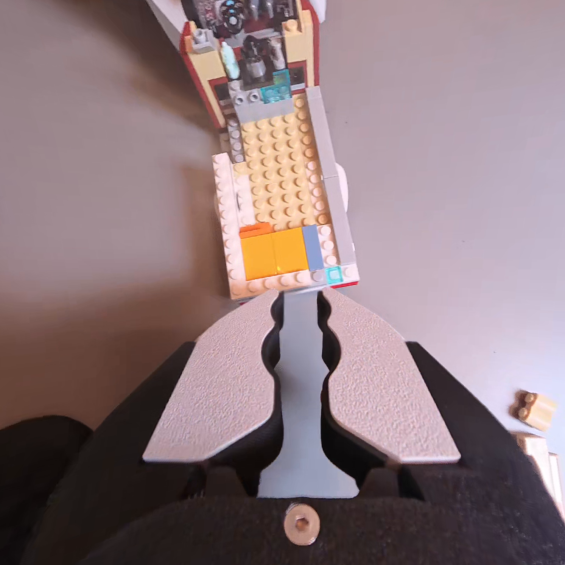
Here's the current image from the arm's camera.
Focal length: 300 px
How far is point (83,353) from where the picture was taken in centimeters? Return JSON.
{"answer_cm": 18.8}

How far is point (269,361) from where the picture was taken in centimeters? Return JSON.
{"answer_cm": 9.5}

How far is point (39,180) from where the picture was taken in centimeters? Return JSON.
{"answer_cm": 22.3}

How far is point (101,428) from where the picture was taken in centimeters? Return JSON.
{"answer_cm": 6.9}

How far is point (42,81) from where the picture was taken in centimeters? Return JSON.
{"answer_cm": 24.3}

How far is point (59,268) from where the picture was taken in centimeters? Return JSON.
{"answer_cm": 20.4}

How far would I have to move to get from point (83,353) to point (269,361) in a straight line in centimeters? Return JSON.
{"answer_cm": 14.8}

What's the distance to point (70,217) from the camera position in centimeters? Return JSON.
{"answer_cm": 21.2}

